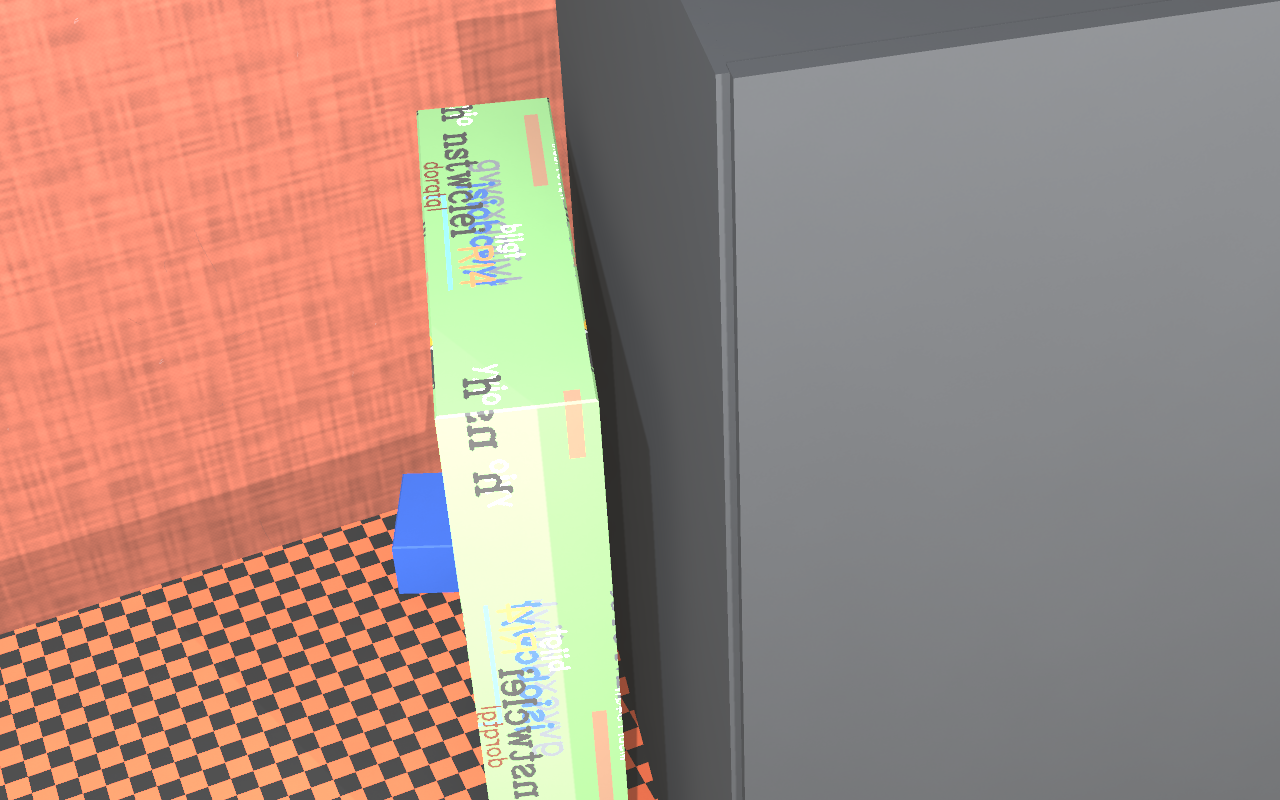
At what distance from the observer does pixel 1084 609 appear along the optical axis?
61.9cm

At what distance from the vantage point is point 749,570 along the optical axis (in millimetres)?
578

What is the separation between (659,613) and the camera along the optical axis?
761 mm

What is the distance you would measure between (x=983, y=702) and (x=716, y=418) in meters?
0.152

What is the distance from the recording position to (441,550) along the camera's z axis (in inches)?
37.96

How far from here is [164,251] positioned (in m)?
1.177

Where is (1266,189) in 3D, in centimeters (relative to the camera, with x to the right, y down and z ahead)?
(16.8, -5.6, 52.9)

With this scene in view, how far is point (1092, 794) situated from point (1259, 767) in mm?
62

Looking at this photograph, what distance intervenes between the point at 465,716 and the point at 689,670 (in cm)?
24.5

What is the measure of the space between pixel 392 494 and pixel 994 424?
0.845 metres

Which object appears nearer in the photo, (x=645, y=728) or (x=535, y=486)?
(x=535, y=486)

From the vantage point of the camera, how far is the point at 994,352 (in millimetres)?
545

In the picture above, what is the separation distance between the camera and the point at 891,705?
2.063 feet

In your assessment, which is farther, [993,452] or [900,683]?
[900,683]

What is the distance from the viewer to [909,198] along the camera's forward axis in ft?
1.663

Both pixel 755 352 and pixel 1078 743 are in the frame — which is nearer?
pixel 755 352

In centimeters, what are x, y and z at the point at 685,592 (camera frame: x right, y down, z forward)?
(1.6, 6.6, 67.9)

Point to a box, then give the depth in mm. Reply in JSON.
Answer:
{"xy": [521, 452], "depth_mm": 646}
